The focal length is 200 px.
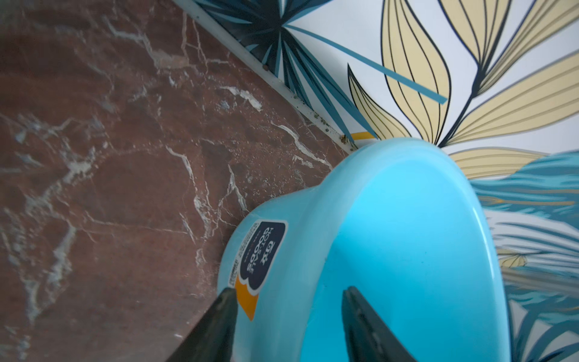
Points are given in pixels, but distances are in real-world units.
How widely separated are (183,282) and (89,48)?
0.23m

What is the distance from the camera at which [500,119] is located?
0.819 feet

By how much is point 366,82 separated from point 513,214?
1.316 ft

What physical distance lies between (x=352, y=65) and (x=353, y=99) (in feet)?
0.17

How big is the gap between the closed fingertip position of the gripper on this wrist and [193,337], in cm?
4.3

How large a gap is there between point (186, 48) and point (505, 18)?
312 millimetres

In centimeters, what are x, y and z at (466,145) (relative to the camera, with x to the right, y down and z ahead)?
(26.4, -4.8, 30.0)

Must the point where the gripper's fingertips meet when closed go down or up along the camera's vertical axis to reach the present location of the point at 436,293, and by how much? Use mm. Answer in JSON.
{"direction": "down", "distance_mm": 48}

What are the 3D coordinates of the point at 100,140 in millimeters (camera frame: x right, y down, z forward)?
(-173, -34, 186)

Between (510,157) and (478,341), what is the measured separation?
26.0 centimetres

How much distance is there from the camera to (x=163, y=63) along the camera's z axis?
0.22 metres

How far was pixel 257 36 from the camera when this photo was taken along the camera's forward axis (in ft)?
0.89

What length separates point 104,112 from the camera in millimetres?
189

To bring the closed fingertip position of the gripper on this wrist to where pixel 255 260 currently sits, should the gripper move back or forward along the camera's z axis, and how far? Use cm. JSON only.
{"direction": "forward", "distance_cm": 2.9}

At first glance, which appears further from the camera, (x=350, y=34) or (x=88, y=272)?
(x=350, y=34)

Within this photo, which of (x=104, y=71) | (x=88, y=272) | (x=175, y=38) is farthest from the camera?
(x=175, y=38)

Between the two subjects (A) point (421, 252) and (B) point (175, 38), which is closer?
(A) point (421, 252)

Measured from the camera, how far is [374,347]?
6.3 centimetres

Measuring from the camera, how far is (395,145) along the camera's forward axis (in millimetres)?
106

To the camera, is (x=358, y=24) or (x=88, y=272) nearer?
(x=88, y=272)

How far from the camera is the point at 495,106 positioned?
23.9 centimetres

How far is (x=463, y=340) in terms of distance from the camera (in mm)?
166

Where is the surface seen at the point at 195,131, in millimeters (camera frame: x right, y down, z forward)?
(-105, -52, 230)

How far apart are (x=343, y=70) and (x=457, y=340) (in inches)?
11.35

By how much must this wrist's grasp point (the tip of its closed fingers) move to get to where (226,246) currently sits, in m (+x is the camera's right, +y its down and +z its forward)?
(-0.072, 0.020, 0.136)

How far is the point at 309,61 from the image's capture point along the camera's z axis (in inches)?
10.82

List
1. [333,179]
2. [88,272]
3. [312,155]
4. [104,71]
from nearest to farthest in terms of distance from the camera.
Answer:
[333,179] → [88,272] → [104,71] → [312,155]
